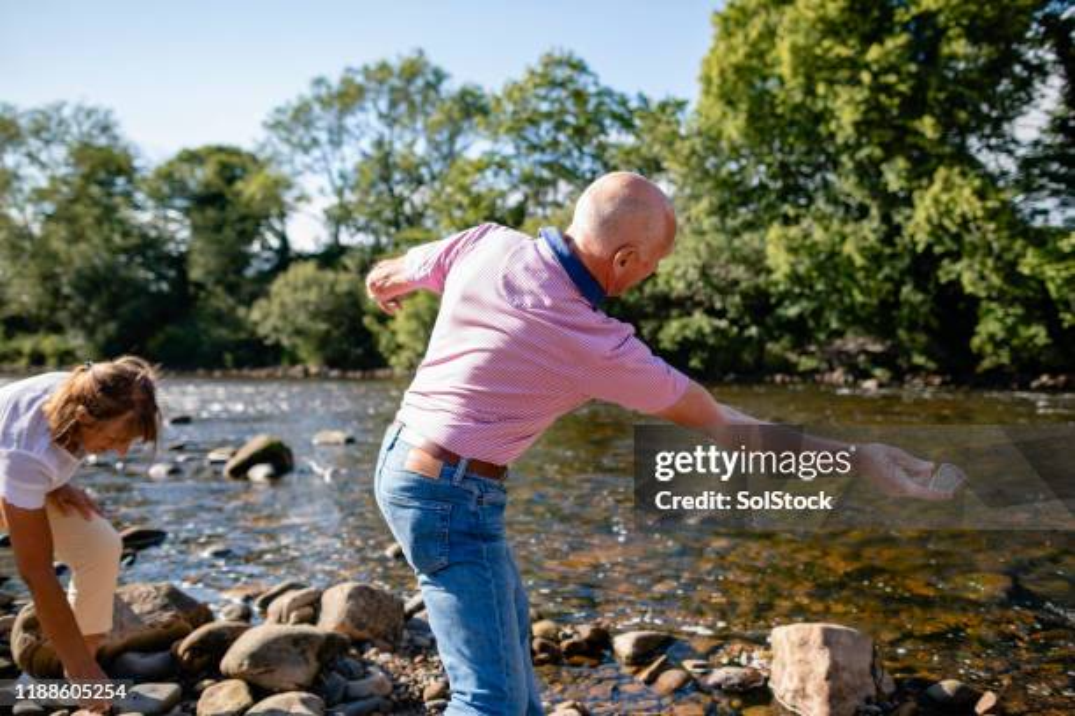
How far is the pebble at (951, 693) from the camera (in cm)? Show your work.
Endpoints: (927, 687), (975, 703)
Actual span ≈ 27.4 cm
Span in pixels = √((975 - 927)² + (703 - 687)²) = 51 px
Focal length ≈ 850 px
Distance from the camera = focal length × actual span / span in pixels = 850 × 27.4 / 51 = 456.7 cm
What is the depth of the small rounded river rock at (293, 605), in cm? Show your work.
Endpoints: (267, 607), (318, 604)
Actual span ≈ 36.0 cm
Span in pixels = √((318 - 267)² + (607 - 604)²) = 51 px
Distance from the camera = focal length × actual span / span in pixels = 850 × 36.0 / 51 = 600.0 cm
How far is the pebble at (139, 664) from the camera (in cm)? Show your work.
Endpoints: (111, 668), (176, 665)
Actual span ≈ 37.4 cm
Span in pixels = √((176 - 111)² + (668 - 665)²) = 65 px
Distance from the camera = focal length × actual span / span in pixels = 850 × 37.4 / 65 = 489.1 cm
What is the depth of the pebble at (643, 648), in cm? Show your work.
Endpoints: (612, 641), (674, 641)
Actual span ≈ 38.6 cm
Span in pixels = 674 - 612 = 62 px
Distance from the camera = focal length × actual span / span in pixels = 850 × 38.6 / 62 = 529.2 cm
